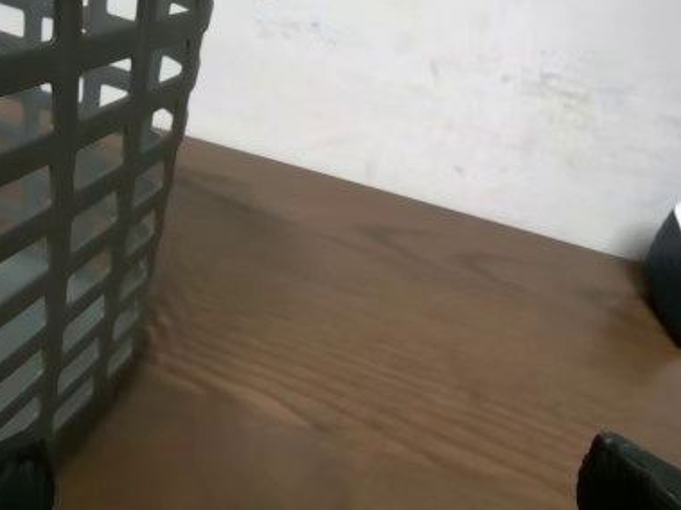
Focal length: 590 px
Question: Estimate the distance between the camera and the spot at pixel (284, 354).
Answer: Approx. 37.4 centimeters

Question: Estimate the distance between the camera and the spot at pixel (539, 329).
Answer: Approx. 46.5 centimeters

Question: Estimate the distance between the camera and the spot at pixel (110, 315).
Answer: Approx. 24.0 centimeters

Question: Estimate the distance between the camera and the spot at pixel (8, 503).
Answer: Approx. 8.0 centimeters

